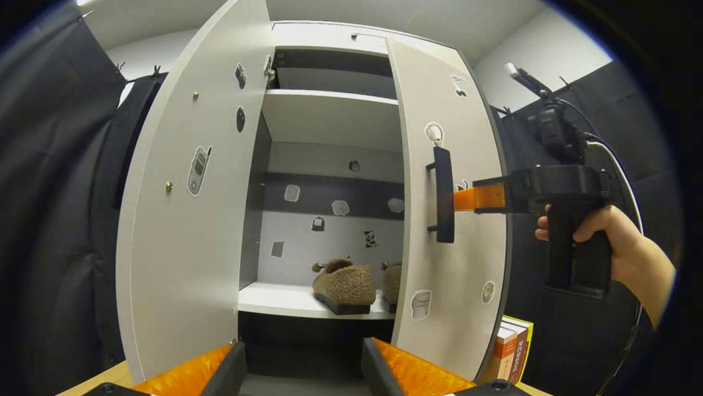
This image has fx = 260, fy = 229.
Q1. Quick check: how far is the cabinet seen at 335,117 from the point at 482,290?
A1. The distance is about 500 mm.

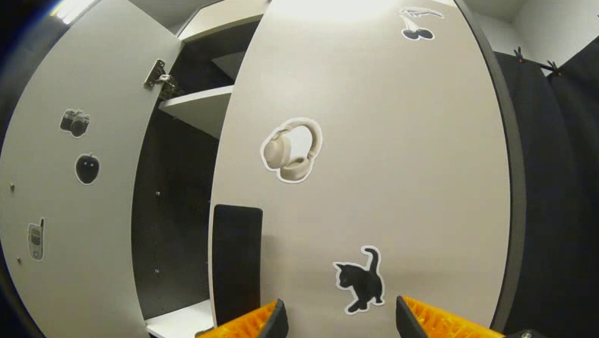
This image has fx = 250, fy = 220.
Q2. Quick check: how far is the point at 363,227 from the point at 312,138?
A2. The distance is about 88 mm.

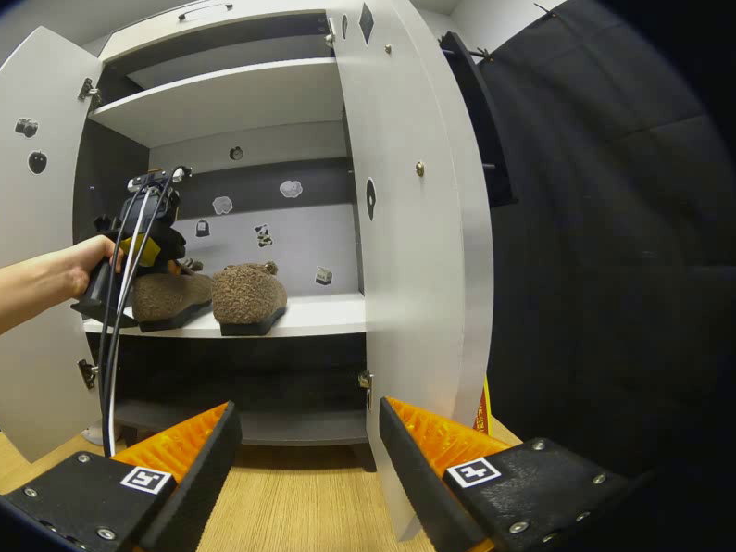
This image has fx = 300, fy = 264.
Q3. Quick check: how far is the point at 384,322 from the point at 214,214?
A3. The distance is about 528 mm.

